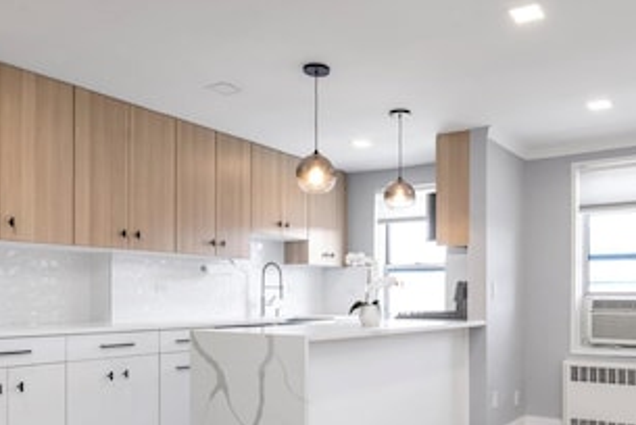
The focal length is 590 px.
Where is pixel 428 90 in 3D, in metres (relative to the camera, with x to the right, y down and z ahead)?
(0.79, -0.83, 4.19)

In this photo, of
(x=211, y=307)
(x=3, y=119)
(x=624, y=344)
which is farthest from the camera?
(x=211, y=307)

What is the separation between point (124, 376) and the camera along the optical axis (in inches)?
166

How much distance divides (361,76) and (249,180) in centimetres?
200

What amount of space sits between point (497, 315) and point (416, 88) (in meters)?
2.07

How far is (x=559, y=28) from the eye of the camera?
10.4 ft

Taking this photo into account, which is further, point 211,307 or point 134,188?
point 211,307

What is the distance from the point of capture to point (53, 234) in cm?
421

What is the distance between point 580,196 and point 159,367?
3.96m

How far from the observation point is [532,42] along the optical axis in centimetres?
336

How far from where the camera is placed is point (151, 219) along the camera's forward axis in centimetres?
480

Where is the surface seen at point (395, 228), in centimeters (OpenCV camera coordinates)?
(88, 19, 651)

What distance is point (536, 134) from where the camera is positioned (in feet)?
16.8

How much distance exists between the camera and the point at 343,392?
11.1 ft

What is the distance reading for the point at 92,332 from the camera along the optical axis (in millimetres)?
4065

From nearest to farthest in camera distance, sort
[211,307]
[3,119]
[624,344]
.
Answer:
[3,119], [624,344], [211,307]

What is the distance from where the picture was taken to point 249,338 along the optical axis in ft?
10.5

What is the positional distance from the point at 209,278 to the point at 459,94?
9.39 feet

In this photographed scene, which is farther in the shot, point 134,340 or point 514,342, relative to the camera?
point 514,342

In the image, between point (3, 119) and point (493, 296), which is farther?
point (493, 296)

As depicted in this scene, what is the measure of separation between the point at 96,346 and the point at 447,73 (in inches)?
114

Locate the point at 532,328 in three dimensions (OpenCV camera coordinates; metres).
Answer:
(2.08, 1.11, 5.34)

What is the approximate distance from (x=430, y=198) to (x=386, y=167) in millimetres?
927
